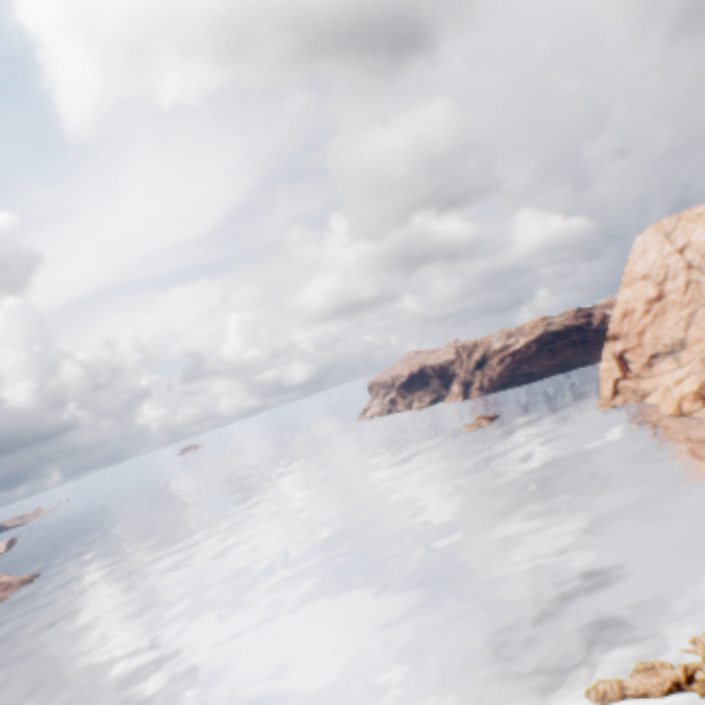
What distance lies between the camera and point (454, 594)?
209 ft

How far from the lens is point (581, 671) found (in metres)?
44.8

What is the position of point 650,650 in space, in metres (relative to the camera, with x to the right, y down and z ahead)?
(19.21, 19.69, 45.09)

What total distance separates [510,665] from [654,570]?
16055 mm

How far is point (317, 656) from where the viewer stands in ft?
194

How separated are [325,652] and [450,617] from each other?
38.0ft

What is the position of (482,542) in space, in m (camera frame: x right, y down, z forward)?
(13.95, 21.35, 75.65)

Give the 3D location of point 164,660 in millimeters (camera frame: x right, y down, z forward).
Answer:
(-20521, 33478, 69382)

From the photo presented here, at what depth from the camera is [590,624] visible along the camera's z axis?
5074 centimetres

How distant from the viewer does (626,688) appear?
40860 millimetres

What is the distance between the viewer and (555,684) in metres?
44.1

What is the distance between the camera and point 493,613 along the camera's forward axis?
188ft

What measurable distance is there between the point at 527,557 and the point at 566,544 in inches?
155

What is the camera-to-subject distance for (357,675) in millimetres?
53174

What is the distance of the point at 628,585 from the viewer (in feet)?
181
